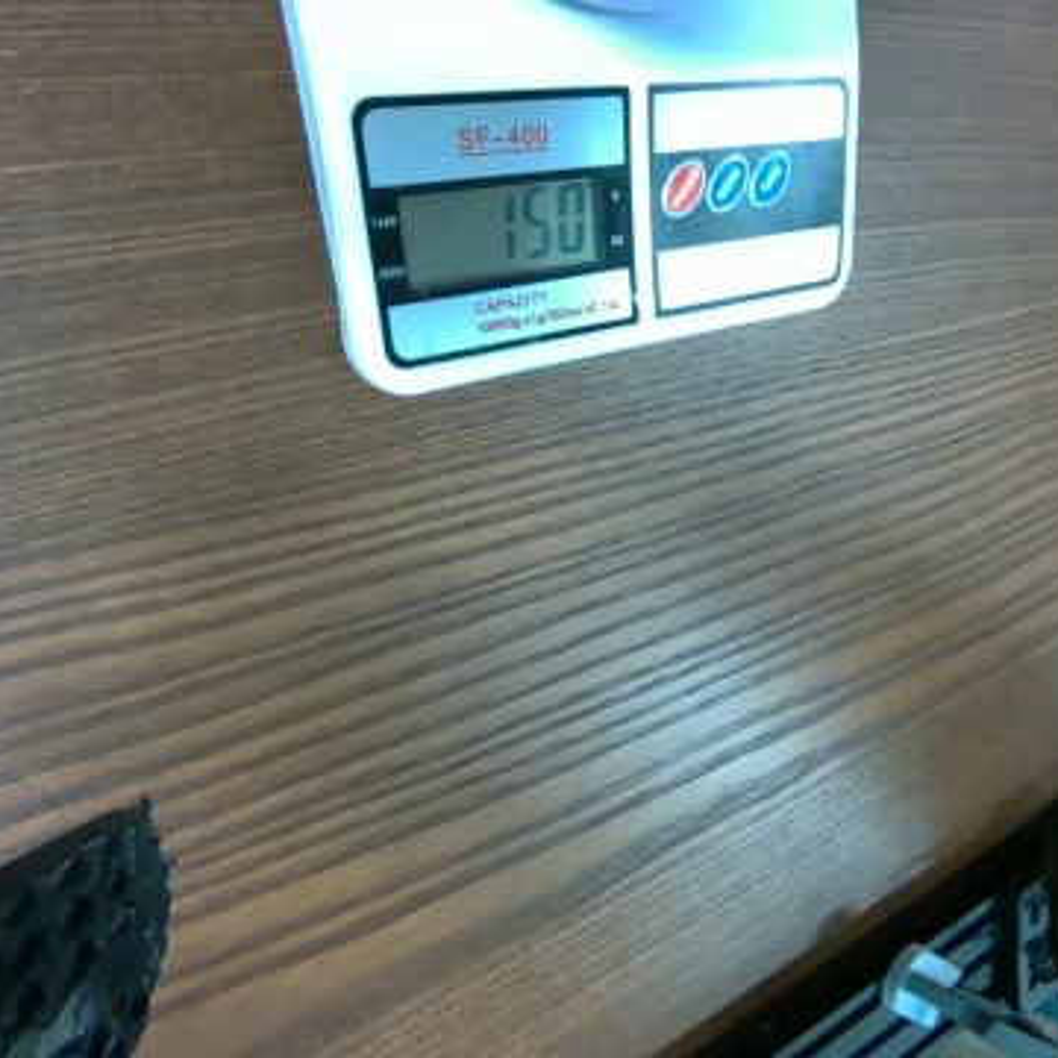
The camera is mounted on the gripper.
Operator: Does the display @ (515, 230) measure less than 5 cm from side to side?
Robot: Yes
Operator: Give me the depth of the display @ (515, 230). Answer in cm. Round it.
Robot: 21 cm
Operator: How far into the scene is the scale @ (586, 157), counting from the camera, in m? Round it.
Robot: 0.22 m
